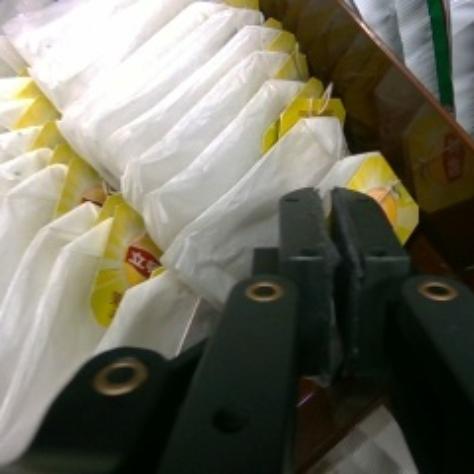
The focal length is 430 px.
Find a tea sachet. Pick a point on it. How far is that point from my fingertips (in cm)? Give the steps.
Where the fingertips would meet: pixel (332, 244), depth ≈ 11.2 cm
Tea sachet: pixel (257, 212), depth ≈ 10.3 cm
Ahead = object depth - fingertip depth = 10.3 - 11.2 = -0.9 cm
Right of the fingertips ≈ -1.9 cm
Down from the fingertips ≈ -0.8 cm
Total distance = sqrt(ahead^2 + right^2 + down^2) = sqrt((-0.9)^2 + (-1.9)^2 + (-0.8)^2) = 2.2 cm
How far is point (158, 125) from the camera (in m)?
0.099
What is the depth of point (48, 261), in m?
0.095
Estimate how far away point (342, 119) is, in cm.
11.9
